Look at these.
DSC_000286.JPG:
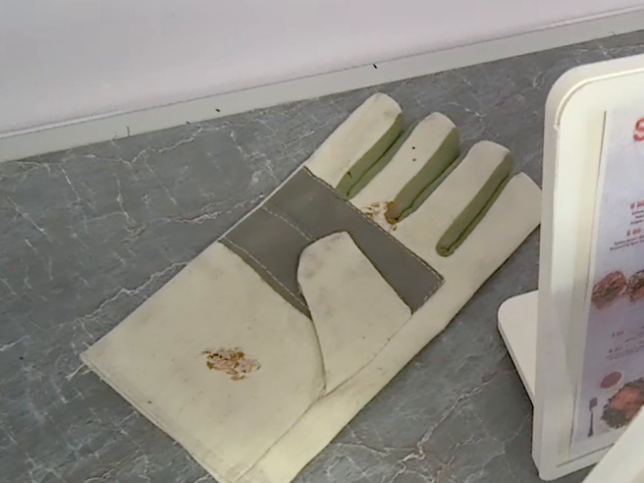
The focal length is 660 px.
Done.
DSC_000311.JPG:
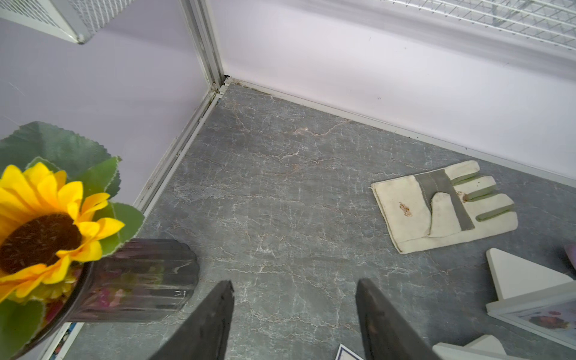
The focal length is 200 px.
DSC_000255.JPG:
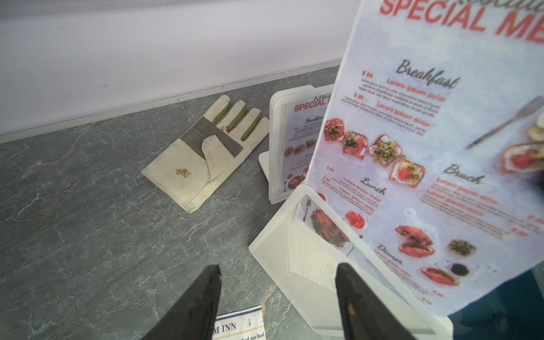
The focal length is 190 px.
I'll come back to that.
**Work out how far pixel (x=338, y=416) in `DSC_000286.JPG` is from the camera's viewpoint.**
~377 mm

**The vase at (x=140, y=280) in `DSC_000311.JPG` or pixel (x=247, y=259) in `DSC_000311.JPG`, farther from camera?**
pixel (x=247, y=259) in `DSC_000311.JPG`

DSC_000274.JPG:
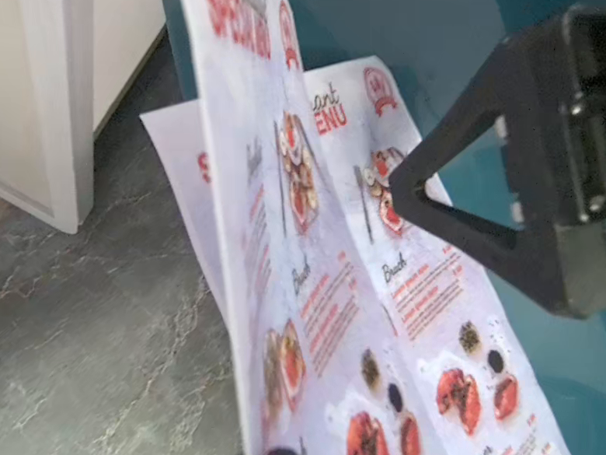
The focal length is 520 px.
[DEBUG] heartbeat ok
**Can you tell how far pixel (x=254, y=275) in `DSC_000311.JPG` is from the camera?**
~330 mm

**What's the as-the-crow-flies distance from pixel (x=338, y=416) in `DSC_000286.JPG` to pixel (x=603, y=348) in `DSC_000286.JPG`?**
~158 mm

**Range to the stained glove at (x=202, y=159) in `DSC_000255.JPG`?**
~396 mm

